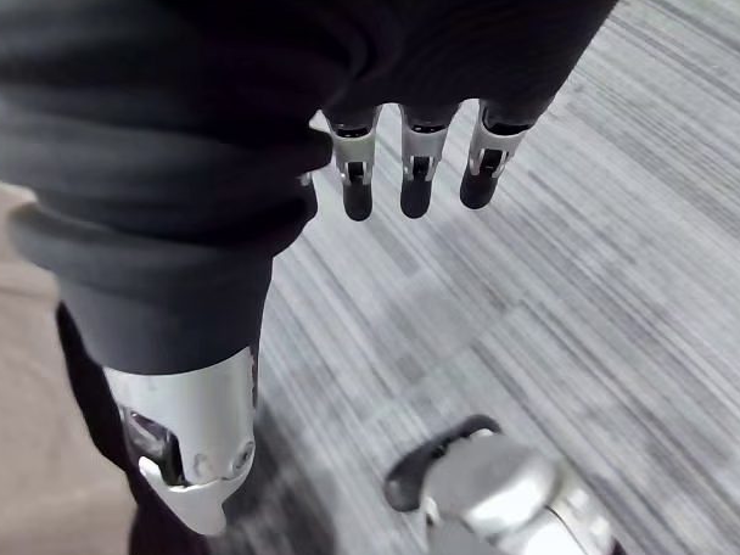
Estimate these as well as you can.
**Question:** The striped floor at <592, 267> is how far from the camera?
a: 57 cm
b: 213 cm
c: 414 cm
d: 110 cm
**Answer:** a

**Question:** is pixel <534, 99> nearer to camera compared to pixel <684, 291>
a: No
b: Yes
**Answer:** b

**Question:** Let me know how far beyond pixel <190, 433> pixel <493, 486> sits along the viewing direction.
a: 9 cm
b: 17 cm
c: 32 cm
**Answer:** b

